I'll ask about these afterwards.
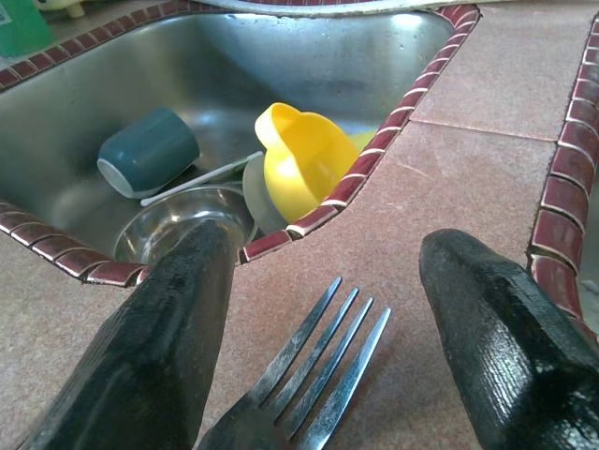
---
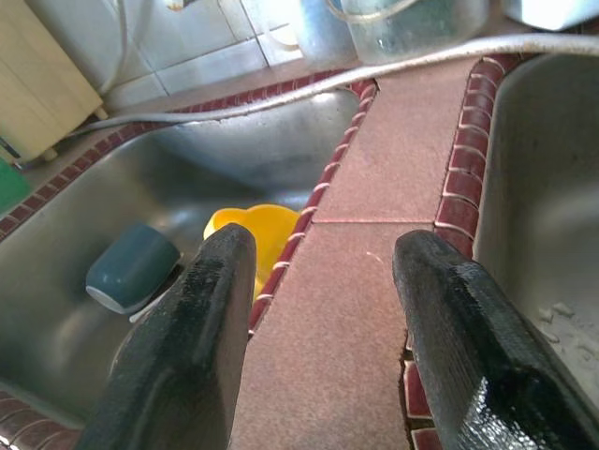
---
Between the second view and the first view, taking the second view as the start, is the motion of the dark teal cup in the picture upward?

yes

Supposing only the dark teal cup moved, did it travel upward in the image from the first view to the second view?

no

